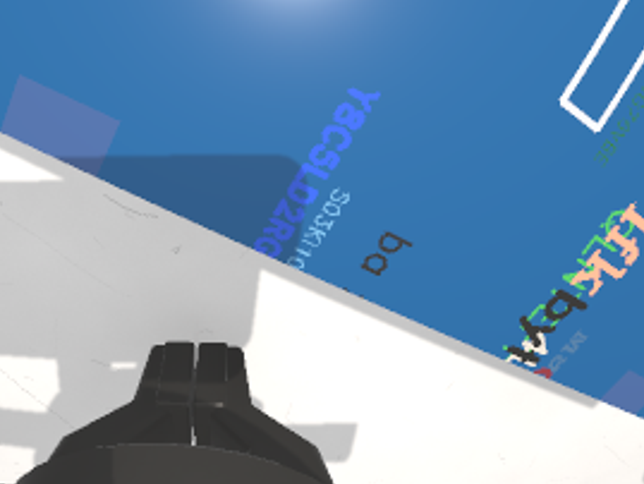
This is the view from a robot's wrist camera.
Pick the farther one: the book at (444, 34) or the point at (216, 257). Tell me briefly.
The point at (216, 257) sits farther back.
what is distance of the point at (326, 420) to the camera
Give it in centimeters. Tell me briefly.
16.8cm from the camera.
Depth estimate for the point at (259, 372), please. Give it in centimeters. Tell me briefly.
It's 15.5cm away.
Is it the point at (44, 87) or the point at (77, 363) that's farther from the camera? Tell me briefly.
The point at (77, 363) lies farther out.
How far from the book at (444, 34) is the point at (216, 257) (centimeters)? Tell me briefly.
That's roughly 7.4cm.
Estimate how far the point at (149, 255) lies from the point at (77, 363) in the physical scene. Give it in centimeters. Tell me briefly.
Roughly 4.4cm.
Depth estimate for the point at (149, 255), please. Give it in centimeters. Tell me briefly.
I'd say 13.2cm.
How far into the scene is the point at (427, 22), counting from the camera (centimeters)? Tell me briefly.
It's 8.9cm away.
